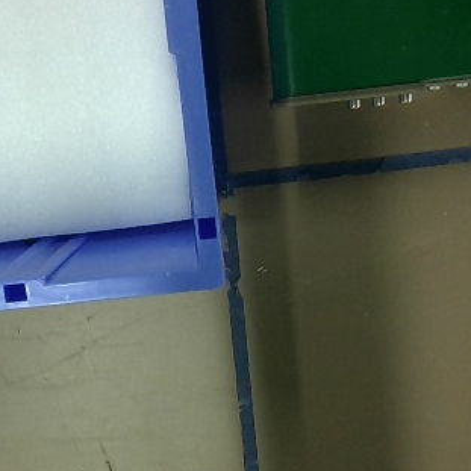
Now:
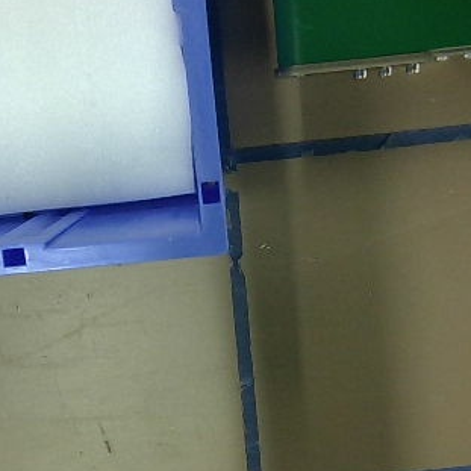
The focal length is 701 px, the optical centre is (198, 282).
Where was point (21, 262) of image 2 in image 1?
[23, 298]
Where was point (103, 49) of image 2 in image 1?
[101, 79]
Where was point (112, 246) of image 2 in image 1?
[112, 280]
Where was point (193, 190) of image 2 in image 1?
[190, 221]
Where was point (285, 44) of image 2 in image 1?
[280, 74]
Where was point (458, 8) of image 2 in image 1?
[450, 39]
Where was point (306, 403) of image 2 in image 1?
[304, 422]
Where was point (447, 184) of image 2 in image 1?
[441, 206]
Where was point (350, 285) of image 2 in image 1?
[347, 306]
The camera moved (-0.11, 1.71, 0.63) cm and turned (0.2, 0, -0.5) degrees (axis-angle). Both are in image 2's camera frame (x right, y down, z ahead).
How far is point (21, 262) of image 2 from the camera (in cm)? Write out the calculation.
Match in image 1: (23, 298)
Lens distortion: small
Without the rotation = (23, 298) rotated by (-0.2, 0, 0.5) degrees = (23, 299)
Parallax in y = 299 - 262 = 37 px
Pixels from centre = 299 - 282 = 17 px
Depth = (focal length * move down - pixels from centre * move ahead) / parallax = (701 * 1.71 - 17 * 0.63) / 37 = (1198.71 - 10.71) / 37 = 1188 / 37 = 32.1 cm
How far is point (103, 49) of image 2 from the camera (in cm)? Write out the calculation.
Match in image 1: (101, 79)
Lens distortion: small
Without the rotation = (101, 79) rotated by (-0.2, 0, 0.5) degrees = (103, 81)
Parallax in y = 81 - 49 = 32 px
Pixels from centre = 81 - 282 = -201 px
Depth = (focal length * move down - pixels from centre * move ahead) / parallax = (701 * 1.71 - (-201) * 0.63) / 32 = (1198.71 - (-126.63)) / 32 = 1325.34 / 32 = 41.4 cm
